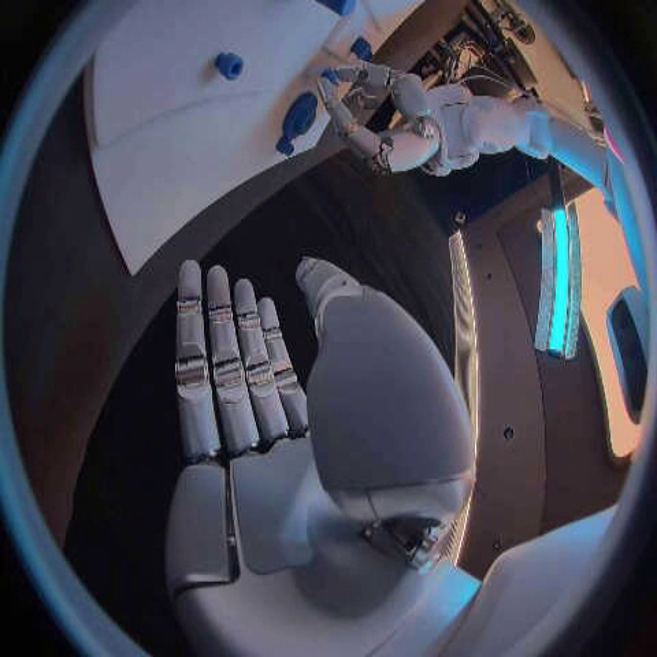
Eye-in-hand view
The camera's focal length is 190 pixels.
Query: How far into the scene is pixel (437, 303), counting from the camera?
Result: Maybe 1.626 m.
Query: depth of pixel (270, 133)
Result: 0.178 m from the camera.
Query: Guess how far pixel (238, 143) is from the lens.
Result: 0.146 m from the camera.
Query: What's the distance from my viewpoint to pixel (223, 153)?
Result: 0.139 m from the camera.
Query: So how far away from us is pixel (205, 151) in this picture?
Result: Its depth is about 0.116 m.
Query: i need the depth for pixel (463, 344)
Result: I'd estimate 1.758 m.
